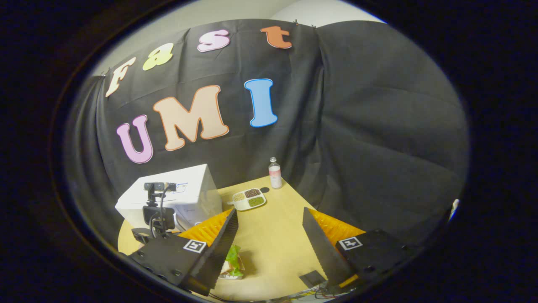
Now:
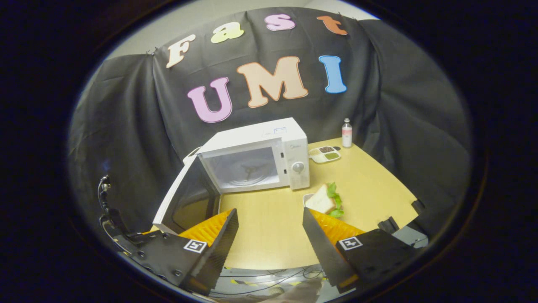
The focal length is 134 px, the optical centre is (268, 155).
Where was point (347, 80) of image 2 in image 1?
[279, 107]
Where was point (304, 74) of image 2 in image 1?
[225, 107]
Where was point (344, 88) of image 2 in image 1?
[274, 118]
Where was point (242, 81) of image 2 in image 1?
[159, 120]
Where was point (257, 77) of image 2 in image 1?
[172, 115]
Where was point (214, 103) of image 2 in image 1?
[138, 143]
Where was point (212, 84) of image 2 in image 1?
[134, 122]
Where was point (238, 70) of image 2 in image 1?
[155, 107]
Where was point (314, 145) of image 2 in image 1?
[241, 187]
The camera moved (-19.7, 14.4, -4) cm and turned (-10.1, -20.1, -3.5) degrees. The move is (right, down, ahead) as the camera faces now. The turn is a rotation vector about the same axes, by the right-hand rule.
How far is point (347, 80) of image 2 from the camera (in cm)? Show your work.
In image 1: (279, 107)
Lens distortion: too large to triangulate
Estimated depth: about 61.2 cm
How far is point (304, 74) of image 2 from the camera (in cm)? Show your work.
In image 1: (225, 107)
Lens distortion: too large to triangulate
Estimated depth: about 62.0 cm
